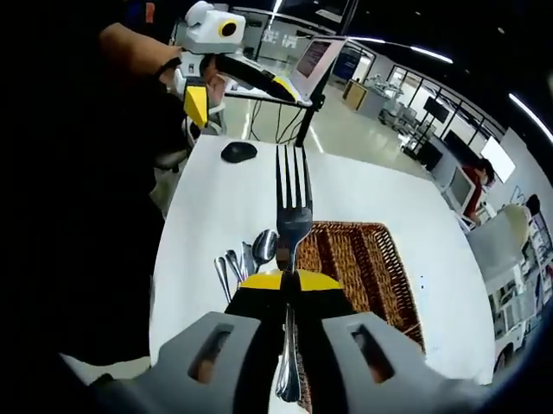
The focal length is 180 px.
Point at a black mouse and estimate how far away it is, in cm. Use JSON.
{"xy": [238, 151], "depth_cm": 46.7}
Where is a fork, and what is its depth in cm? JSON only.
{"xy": [295, 220], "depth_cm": 13.3}
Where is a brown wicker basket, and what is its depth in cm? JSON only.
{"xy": [356, 254], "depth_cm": 35.8}
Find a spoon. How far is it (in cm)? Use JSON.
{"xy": [263, 249], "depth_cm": 31.1}
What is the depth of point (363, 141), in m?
3.136
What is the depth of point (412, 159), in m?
3.540
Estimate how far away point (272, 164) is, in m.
0.508
